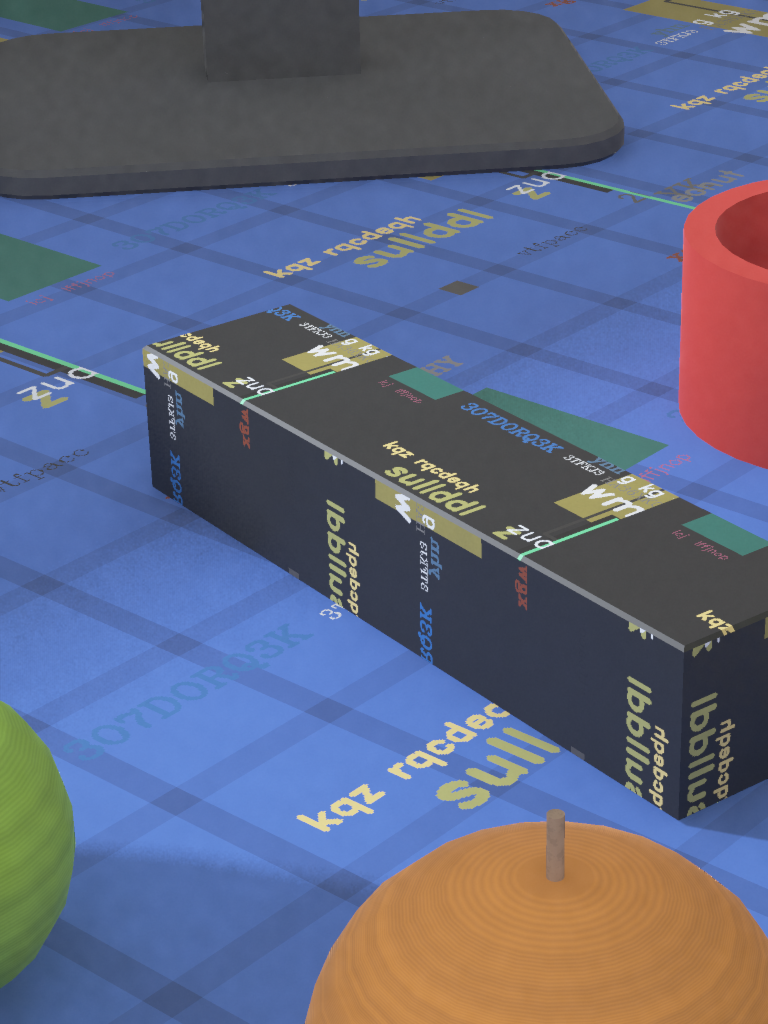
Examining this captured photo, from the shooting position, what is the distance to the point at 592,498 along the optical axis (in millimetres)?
508

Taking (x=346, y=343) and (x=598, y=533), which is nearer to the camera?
(x=598, y=533)

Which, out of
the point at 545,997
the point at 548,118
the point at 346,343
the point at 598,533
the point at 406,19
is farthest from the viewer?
the point at 406,19

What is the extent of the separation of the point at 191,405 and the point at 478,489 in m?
0.093

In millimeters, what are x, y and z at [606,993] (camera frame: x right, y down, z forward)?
(29, 63, 322)

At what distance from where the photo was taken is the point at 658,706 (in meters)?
0.462

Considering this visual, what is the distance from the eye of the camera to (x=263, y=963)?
1.417 ft

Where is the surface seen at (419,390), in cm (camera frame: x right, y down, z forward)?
(0.8, -2.8, 56.0)

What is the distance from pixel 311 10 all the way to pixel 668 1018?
23.86 inches

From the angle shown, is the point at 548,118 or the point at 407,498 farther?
the point at 548,118

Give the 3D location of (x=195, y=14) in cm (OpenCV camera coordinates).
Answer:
(-7.7, -20.2, 100.3)

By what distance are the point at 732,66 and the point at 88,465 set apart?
394 mm

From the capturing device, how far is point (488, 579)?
0.496 metres

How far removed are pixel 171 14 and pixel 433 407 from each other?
497 mm

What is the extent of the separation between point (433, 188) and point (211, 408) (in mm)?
253

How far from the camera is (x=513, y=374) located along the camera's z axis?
66.3cm

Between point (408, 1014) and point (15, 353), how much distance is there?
38.9 centimetres

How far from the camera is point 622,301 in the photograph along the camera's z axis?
70.9 cm

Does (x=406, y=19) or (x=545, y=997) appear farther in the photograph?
(x=406, y=19)

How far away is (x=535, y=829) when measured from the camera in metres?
0.352

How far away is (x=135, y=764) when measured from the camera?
0.492 metres

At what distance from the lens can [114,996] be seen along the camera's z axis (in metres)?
0.425

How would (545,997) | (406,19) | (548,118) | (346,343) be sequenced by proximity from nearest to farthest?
(545,997), (346,343), (548,118), (406,19)
